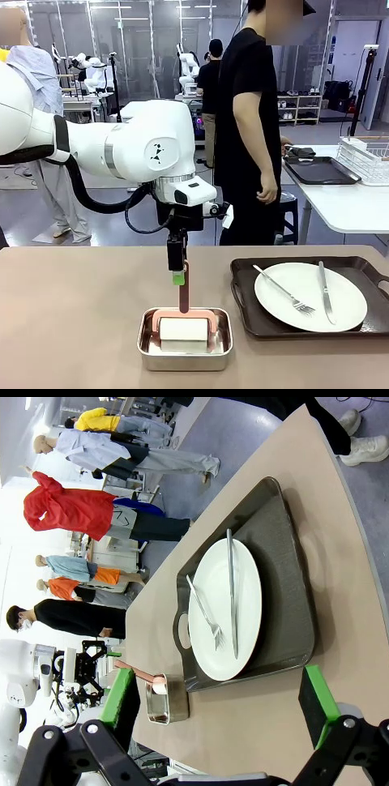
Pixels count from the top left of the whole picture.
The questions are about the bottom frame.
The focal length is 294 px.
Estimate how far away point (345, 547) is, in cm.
33.4
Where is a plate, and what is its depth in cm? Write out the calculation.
Position in the image: (224, 609)
Edges: (223, 539), (226, 680)
Apparent span = √((226 - 223)² + (680 - 539)²) = 141 px
Physical span ≈ 25.4 cm
Distance from the camera = focal length · physical span / apparent span = 294 · 25.4 / 141 = 53.0 cm
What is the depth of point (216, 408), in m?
2.63
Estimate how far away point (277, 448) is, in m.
0.46
